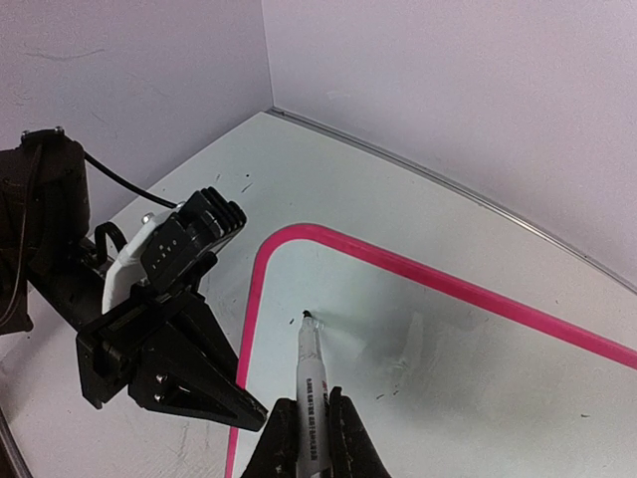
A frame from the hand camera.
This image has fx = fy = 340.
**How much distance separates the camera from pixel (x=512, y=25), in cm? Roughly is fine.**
Depth: 32 centimetres.

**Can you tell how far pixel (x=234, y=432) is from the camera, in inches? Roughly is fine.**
Its depth is about 8 inches.

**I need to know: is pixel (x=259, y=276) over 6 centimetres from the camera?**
Yes

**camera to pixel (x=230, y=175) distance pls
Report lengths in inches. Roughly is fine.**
That's 22 inches.

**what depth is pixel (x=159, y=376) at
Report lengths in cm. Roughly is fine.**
I'd estimate 17 centimetres.

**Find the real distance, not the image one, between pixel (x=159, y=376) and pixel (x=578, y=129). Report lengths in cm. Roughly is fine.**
roughly 52 centimetres

